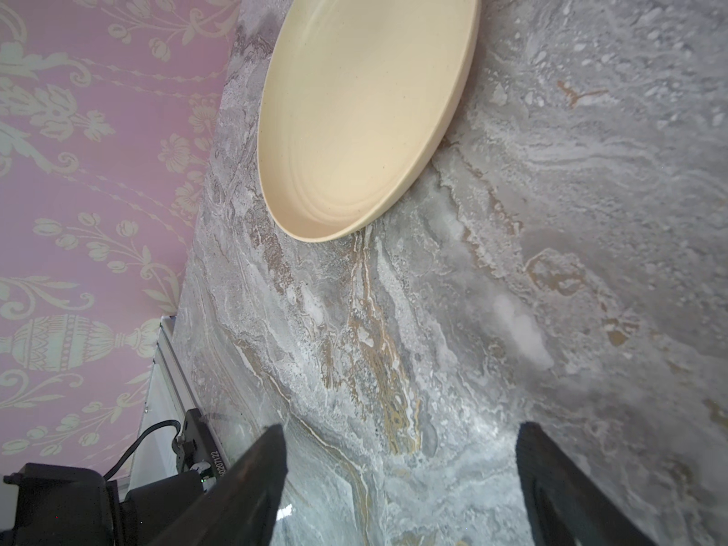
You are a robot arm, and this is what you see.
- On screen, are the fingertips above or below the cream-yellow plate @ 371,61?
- below
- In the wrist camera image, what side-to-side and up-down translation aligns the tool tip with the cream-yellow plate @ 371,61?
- left 1.6 centimeters, up 11.0 centimeters
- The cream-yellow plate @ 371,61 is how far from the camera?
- approximately 20.9 centimeters
